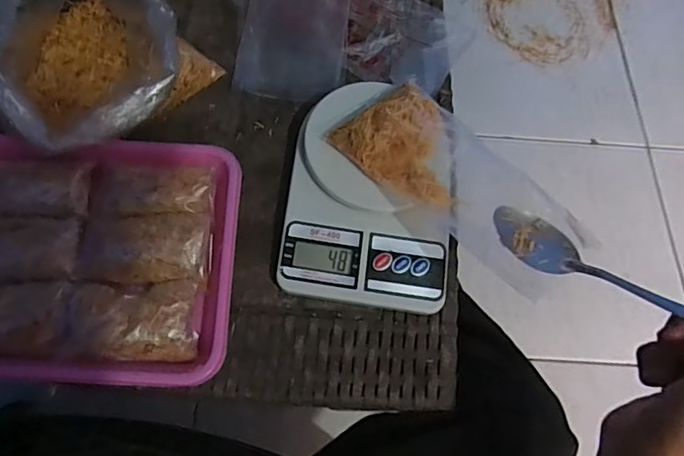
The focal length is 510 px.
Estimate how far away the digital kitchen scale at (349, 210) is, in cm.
40.9
